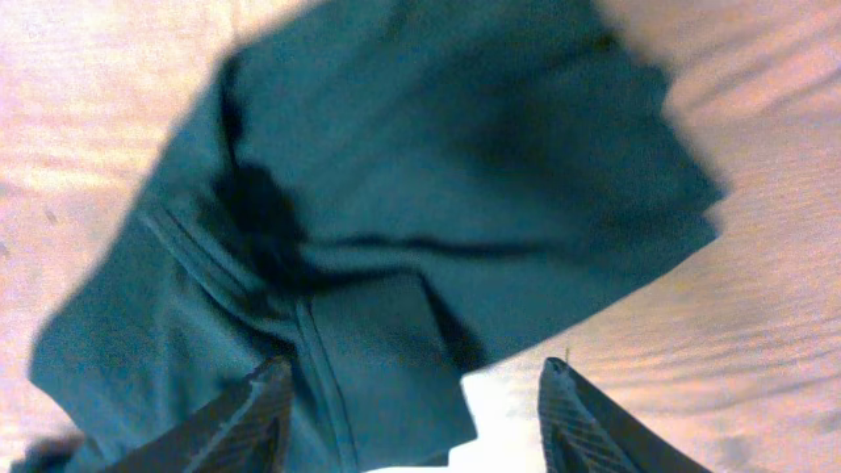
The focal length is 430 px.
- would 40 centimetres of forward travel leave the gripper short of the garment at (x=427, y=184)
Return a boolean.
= False
